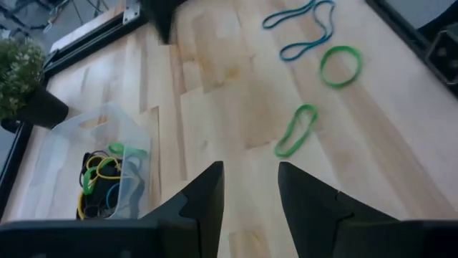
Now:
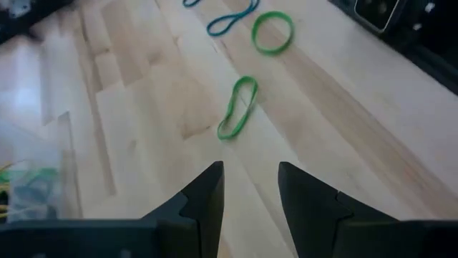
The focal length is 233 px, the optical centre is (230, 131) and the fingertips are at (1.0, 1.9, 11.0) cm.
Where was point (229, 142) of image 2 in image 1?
[282, 160]
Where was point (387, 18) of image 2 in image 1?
[456, 73]
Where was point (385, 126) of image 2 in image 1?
[430, 175]
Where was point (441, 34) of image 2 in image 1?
out of view
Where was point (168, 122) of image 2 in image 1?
[235, 132]
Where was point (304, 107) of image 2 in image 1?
[356, 142]
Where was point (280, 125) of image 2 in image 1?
[330, 154]
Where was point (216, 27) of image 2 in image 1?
[288, 53]
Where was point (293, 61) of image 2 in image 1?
[353, 97]
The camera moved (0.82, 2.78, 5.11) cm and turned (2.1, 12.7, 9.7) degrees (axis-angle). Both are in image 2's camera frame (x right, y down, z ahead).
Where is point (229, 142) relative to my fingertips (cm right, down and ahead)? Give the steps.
In image 1: (282, 160)
Lens distortion: small
Without the rotation = (282, 160) rotated by (-2.1, -12.7, -9.7) degrees = (235, 163)
Disparity in y = 163 − 142 = 21 px
Pixels from centre = 163 − 131 = 32 px
Depth = (focal length × move down − pixels from centre × move ahead) ÷ disparity = (233 × 2.78 − 32 × 5.11) ÷ 21 = (647.74 − 163.52) ÷ 21 = 484.22 ÷ 21 = 23.1 cm
Right of the camera ≈ -0.2 cm
Down from the camera ≈ 1.2 cm
From the fingertips = (right, down, depth) − fingertips = (-0.2, 1.2, 23.1) − (1.0, 1.9, 11.0) = (-1.2, -0.7, 12.1) cm
Between the fingers? no
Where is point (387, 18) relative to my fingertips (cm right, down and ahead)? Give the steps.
In image 1: (456, 73)
Lens distortion: small
Without the rotation = (456, 73) rotated by (-2.1, -12.7, -9.7) degrees = (362, 63)
Disparity in y = 63 − 18 = 45 px
Pixels from centre = 63 − 131 = -68 px
Depth = (focal length × move down − pixels from centre × move ahead) ÷ disparity = (233 × 2.78 − (-68) × 5.11) ÷ 45 = (647.74 − (-347.48)) ÷ 45 = 995.22 ÷ 45 = 22.1 cm
Right of the camera ≈ 15.1 cm
Down from the camera ≈ -10.8 cm
From the fingertips = (right, down, depth) − fingertips = (15.1, -10.8, 22.1) − (1.0, 1.9, 11.0) = (14.1, -12.7, 11.1) cm
Between the fingers? no
